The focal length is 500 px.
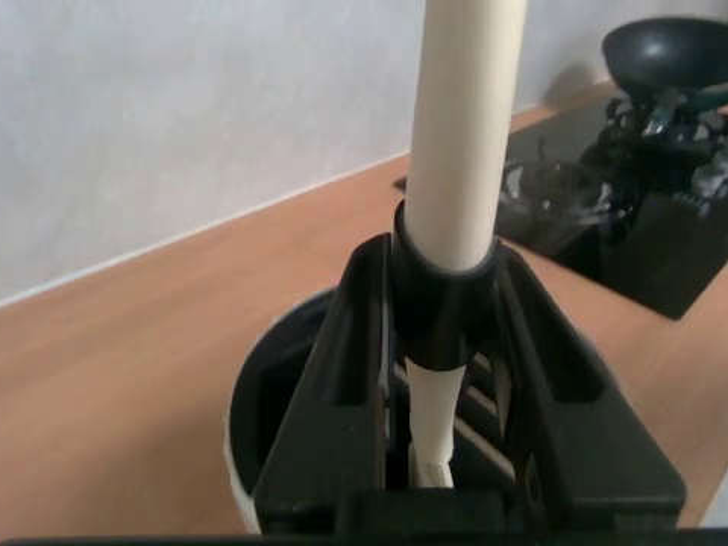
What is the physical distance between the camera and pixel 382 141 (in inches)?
30.07

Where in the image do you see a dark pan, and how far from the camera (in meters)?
[684, 55], 0.797 meters

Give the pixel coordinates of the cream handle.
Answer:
(460,123)

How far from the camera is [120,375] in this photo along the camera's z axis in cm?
42.0

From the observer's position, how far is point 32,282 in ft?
1.709

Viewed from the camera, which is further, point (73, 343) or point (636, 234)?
point (636, 234)

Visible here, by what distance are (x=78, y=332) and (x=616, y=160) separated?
2.319 ft

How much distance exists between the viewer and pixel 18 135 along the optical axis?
45.7cm

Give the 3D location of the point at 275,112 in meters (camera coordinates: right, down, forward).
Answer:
(-0.108, -0.197, 0.614)

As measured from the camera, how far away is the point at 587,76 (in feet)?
3.230

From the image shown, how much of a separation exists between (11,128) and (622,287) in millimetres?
598

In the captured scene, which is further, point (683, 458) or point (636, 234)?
point (636, 234)

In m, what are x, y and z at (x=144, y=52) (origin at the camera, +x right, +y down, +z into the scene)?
(-0.211, -0.214, 0.490)

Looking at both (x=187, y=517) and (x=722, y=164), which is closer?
(x=187, y=517)

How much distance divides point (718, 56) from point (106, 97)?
895 mm

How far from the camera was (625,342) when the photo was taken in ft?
1.453

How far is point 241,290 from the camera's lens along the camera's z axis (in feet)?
1.691

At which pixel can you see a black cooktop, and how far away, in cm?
[684, 197], 60.9 cm

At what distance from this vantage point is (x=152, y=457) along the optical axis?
35.7 cm

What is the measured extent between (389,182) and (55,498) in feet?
1.762
